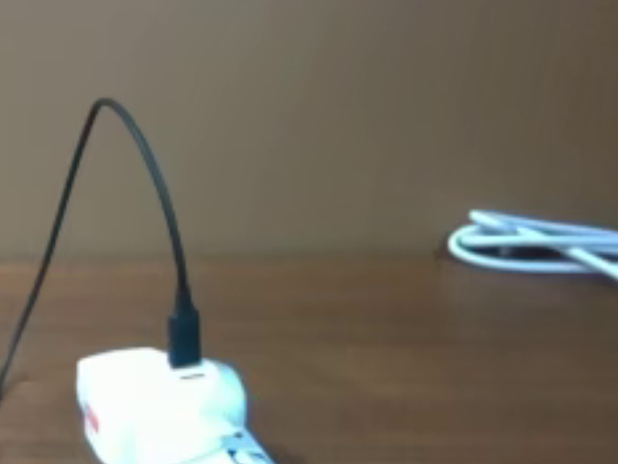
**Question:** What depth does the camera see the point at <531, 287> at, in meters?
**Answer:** 0.649

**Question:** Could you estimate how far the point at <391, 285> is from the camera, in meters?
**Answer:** 0.629

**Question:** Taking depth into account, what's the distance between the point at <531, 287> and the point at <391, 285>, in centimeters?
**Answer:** 9.6

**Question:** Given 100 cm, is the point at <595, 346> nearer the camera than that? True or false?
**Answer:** true

